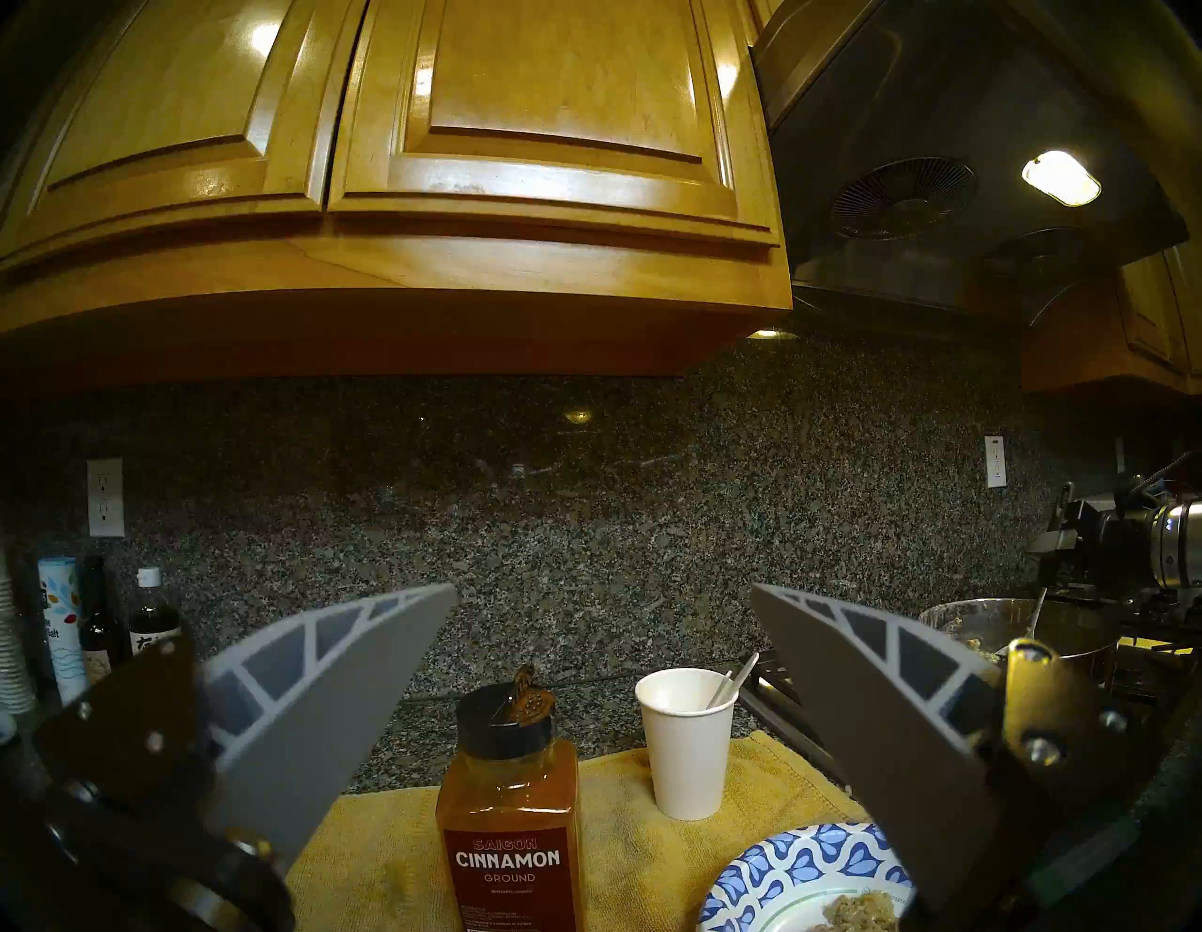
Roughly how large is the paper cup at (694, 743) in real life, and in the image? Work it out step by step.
True size ≈ 12.6 cm
Edges: (681, 668), (708, 816)
Apparent size = √((708 − 681)² + (816 − 668)²) = 150 px
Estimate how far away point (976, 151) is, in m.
0.432
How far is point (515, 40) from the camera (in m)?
0.370
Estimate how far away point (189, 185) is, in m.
0.297
